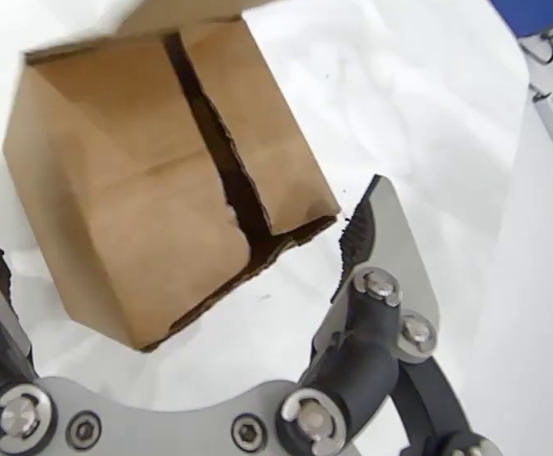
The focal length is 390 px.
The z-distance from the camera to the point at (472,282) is 0.34 metres.
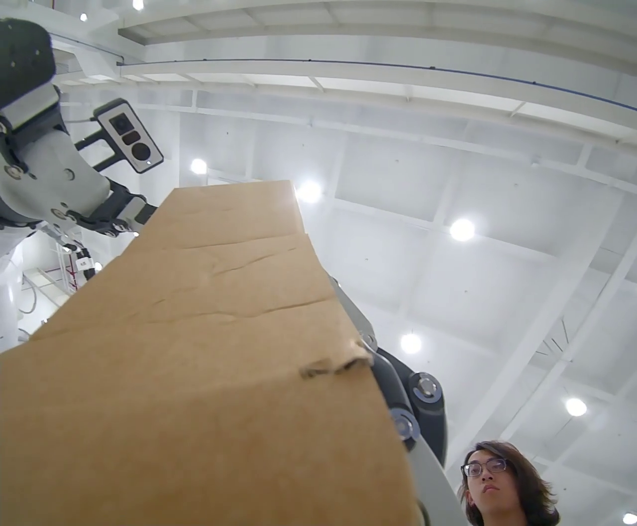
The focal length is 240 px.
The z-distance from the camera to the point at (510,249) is 4.59 metres.
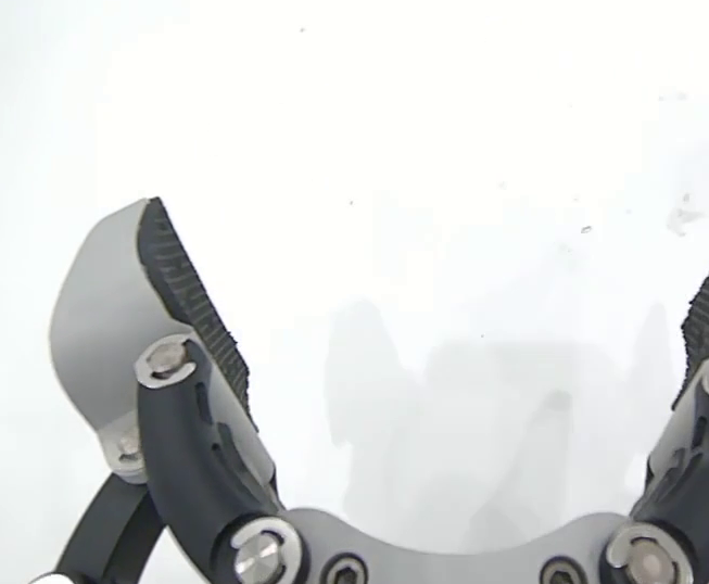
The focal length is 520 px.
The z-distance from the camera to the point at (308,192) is 0.24 metres.
